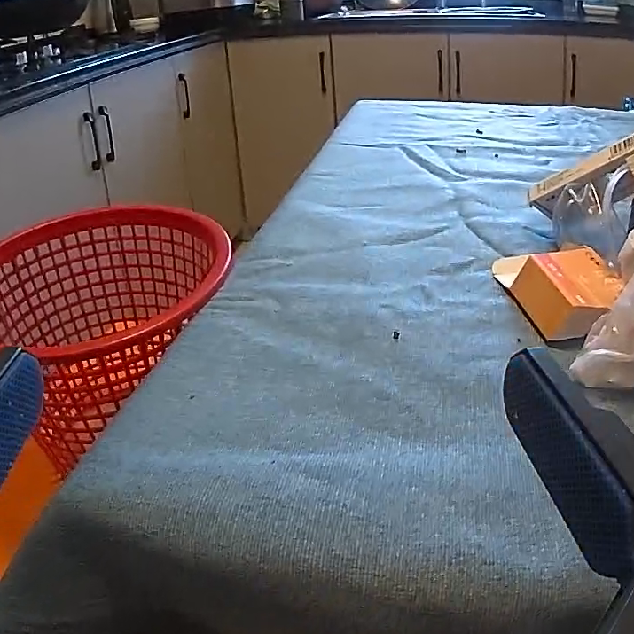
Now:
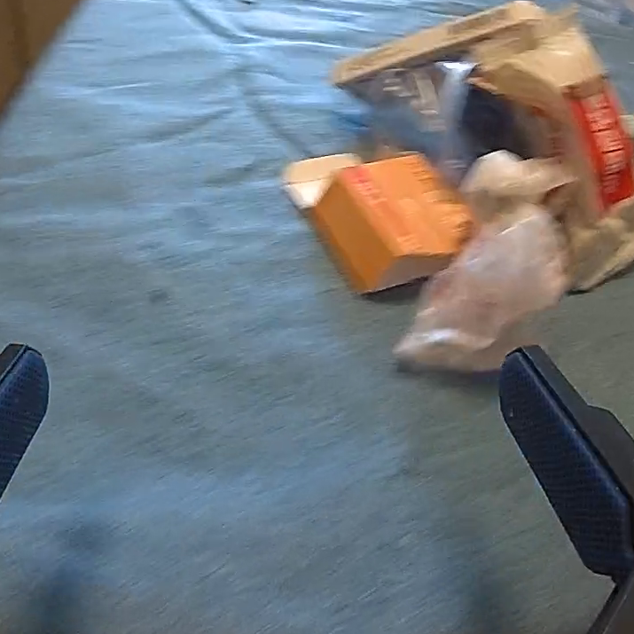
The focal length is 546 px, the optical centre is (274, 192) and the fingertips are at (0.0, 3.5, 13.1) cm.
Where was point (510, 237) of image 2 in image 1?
out of view
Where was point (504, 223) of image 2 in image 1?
out of view
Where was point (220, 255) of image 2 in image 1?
[440, 315]
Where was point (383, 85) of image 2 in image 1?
[564, 200]
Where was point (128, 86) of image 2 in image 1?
[364, 208]
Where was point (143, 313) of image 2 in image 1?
[380, 346]
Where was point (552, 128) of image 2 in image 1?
out of view
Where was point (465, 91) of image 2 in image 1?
[627, 201]
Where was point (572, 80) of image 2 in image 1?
out of view
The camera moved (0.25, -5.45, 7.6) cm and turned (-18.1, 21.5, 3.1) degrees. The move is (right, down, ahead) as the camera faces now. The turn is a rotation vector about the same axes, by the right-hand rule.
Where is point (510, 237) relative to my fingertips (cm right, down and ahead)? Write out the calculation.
Match in image 1: out of view, so can't triangulate
Depth ≈ 16.1 cm
Right of the camera ≈ 7.5 cm
Down from the camera ≈ 1.4 cm
From the fingertips = (right, down, depth) - fingertips = (7.5, 1.4, 16.1) - (0.0, 3.5, 13.1) = (7.5, -2.1, 3.0) cm
Would closing now pinch that exact spot? no
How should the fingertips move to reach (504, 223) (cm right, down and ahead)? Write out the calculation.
Match in image 1: out of view, so can't triangulate
Depth ≈ 17.1 cm
Right of the camera ≈ 7.7 cm
Down from the camera ≈ 1.0 cm
From the fingertips = (right, down, depth) - fingertips = (7.7, 1.0, 17.1) - (0.0, 3.5, 13.1) = (7.7, -2.5, 4.0) cm
Would closing now pinch that exact spot? no
